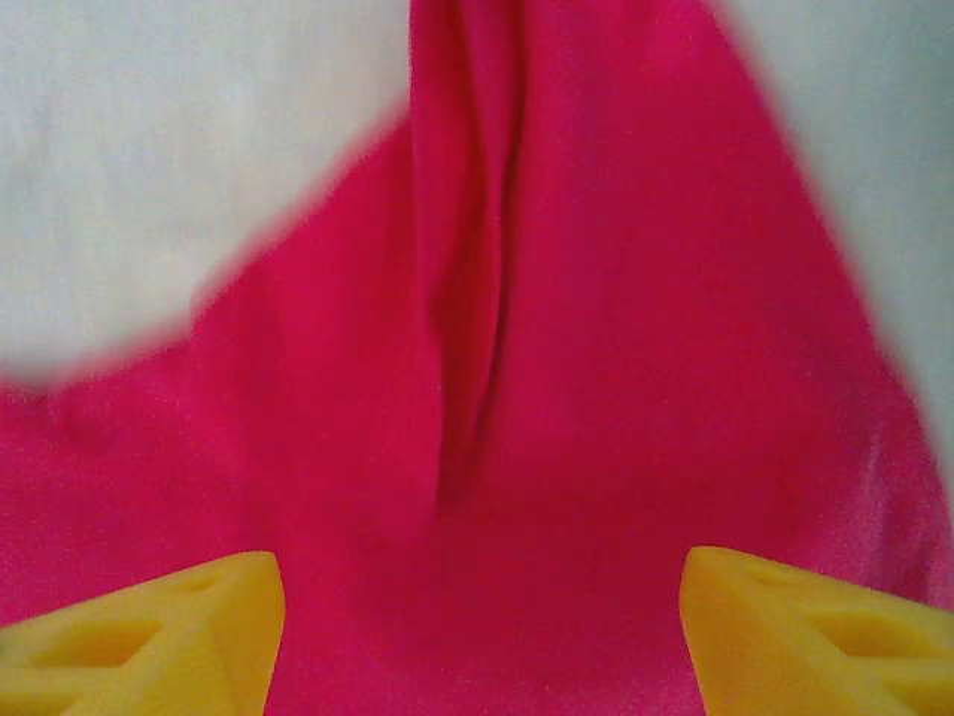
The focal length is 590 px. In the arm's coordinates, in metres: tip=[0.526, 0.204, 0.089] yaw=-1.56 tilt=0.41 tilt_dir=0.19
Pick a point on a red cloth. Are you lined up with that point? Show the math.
Red cloth: pixel (561, 349)
Where the gripper would land: (496, 476)
Gap right in the picture ≈ 0.017 m
Gap up in the picture ≈ 0.034 m
Picture right, in the arm's axes = (cos(yaw), sin(yaw)) = (cos(-1.56), sin(-1.56)) = (0.011, -1.000)
Picture up, in the arm's axes = (-sin(yaw), cos(yaw)) = (1.000, 0.011)
Move = gap right × picture right + gap up × picture up = 0.017 × (0.011, -1.000) + 0.034 × (1.000, 0.011) = (0.034, -0.017) m
New position = tip + move = (0.526, 0.204) + (0.034, -0.017) = (0.560, 0.187) m
Length of the move = √(0.034² + (-0.017)²) = 0.038 m
Lined up (within 0.02 m)? 0.038 ≥ 0.02, so no
